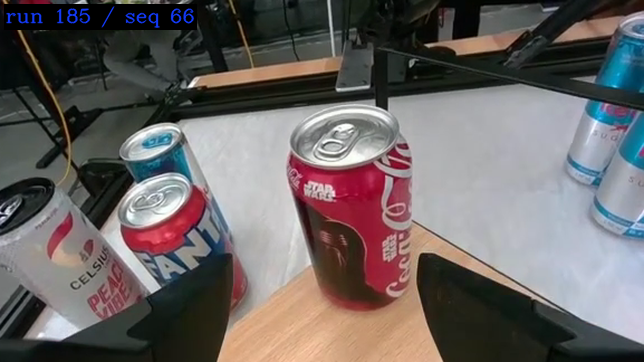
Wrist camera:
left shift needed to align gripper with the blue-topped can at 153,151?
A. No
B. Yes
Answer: B
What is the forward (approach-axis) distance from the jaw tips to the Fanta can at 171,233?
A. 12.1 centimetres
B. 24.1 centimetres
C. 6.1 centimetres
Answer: A
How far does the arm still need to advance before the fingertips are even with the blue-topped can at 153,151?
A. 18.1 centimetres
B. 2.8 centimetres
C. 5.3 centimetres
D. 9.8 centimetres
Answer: A
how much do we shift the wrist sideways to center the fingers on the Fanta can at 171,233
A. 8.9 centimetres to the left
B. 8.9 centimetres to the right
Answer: A
